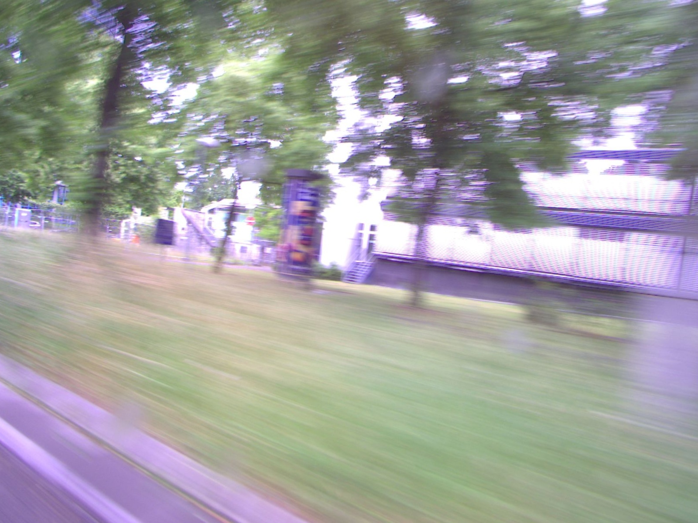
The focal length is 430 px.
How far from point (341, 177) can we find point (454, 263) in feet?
47.5

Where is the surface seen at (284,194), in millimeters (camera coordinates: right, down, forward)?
(-2828, -2831, 19337)

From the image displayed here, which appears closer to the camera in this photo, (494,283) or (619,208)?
(619,208)

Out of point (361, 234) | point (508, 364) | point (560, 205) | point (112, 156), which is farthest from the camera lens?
point (361, 234)

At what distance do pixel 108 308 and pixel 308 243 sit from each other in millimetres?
11873

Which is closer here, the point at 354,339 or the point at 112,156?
the point at 354,339

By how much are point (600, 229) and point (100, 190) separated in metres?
24.2

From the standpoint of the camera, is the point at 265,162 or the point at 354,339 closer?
the point at 354,339

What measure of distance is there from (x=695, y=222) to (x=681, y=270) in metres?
0.38

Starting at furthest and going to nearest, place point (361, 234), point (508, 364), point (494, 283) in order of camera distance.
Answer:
point (361, 234), point (494, 283), point (508, 364)

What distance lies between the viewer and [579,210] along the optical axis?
28.2 metres

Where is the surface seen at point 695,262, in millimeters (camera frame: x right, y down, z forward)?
(2749, 7, 3257)

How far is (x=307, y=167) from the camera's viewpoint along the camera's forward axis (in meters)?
15.8

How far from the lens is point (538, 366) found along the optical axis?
212 inches

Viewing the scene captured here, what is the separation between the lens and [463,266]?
1047 inches

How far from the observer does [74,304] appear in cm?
363

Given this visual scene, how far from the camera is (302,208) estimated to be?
50.8 feet

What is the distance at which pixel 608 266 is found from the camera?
22684mm

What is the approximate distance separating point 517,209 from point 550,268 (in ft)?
47.9

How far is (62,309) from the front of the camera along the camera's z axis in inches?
152

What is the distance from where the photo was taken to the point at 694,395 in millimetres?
3223

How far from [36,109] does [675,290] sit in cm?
1545

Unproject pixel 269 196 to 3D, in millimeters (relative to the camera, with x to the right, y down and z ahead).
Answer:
(-3350, -2671, 18714)
